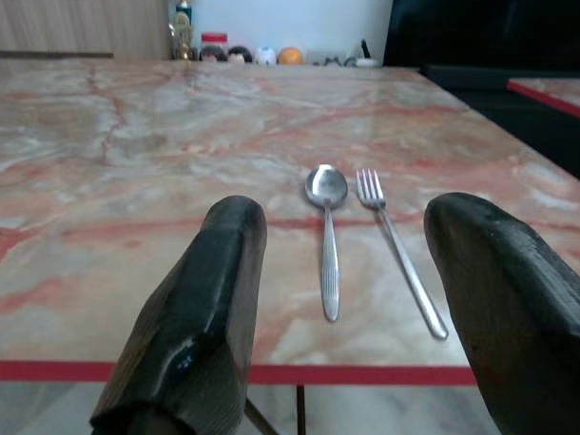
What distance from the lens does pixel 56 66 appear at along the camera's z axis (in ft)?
2.861

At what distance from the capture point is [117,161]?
1.424 ft

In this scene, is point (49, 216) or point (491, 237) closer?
point (491, 237)

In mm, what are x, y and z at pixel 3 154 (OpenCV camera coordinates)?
(-334, -74, 444)

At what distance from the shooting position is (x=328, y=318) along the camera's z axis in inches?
9.76

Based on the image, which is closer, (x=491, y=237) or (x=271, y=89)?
(x=491, y=237)

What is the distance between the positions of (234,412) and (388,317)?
0.650ft

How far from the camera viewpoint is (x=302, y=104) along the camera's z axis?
660mm

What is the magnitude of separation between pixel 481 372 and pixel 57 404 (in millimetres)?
1136

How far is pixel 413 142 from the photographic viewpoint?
52.1 centimetres

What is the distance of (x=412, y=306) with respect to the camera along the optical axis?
0.850 ft

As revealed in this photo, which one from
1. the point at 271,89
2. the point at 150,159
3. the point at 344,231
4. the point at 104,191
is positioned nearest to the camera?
the point at 344,231

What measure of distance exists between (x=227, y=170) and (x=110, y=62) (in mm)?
700

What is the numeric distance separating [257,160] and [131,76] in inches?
20.43

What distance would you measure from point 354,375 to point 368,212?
0.172 meters

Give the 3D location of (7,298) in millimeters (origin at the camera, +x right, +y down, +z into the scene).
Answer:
(-187, 54, 253)

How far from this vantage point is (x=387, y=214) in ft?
1.132

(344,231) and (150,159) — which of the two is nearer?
(344,231)

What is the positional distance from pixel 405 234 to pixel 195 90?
1.788 ft

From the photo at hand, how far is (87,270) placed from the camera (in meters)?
0.278

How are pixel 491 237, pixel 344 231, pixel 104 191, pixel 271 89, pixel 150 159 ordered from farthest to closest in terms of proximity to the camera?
pixel 271 89, pixel 150 159, pixel 104 191, pixel 344 231, pixel 491 237

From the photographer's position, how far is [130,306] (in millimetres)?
251

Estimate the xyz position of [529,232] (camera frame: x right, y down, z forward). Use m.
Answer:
(0.046, 0.003, 0.073)
